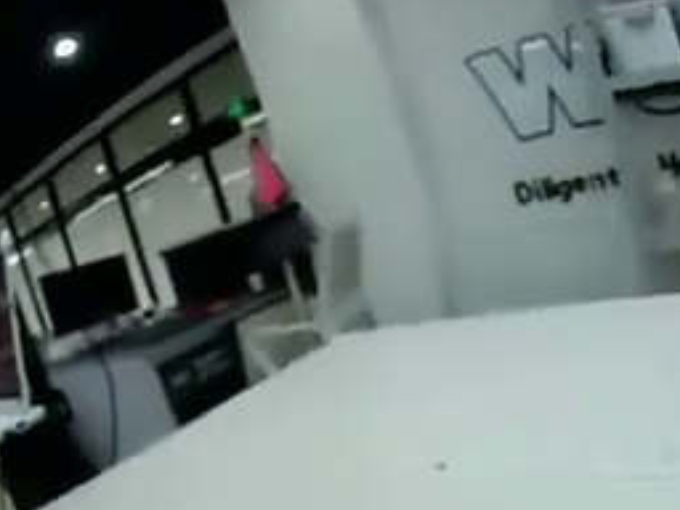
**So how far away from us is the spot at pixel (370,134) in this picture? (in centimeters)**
about 247.7cm

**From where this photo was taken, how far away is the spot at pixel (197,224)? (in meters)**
about 4.091m

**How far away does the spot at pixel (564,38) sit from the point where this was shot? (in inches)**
about 85.5in

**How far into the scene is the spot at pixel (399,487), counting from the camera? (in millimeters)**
about 485mm

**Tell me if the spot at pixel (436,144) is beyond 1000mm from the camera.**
yes

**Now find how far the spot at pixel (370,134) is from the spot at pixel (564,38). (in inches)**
about 39.1in

